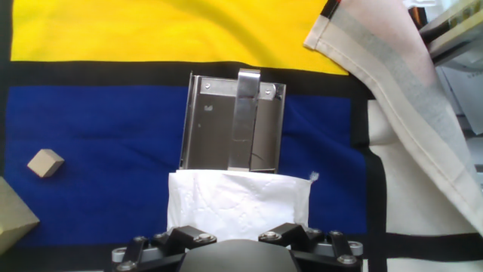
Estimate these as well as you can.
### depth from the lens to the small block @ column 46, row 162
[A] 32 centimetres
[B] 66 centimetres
[A]

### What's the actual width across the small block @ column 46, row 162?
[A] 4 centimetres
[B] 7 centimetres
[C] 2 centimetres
[C]

